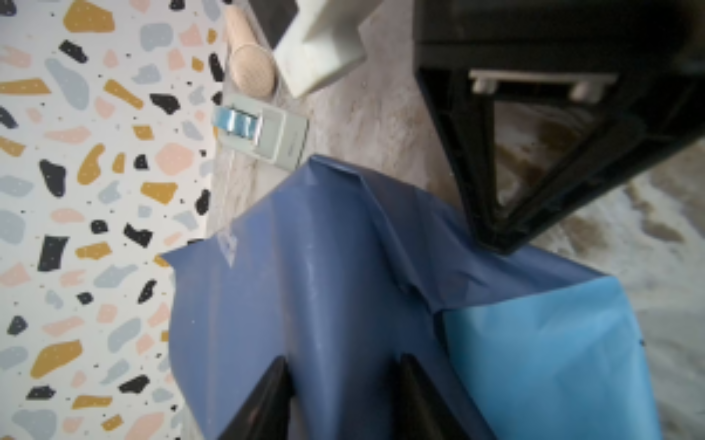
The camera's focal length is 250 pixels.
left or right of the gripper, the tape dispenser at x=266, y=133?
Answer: left
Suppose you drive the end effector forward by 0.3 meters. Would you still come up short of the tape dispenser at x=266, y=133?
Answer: No.
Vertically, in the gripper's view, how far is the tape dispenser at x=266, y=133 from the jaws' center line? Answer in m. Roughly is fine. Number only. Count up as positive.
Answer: 0.06
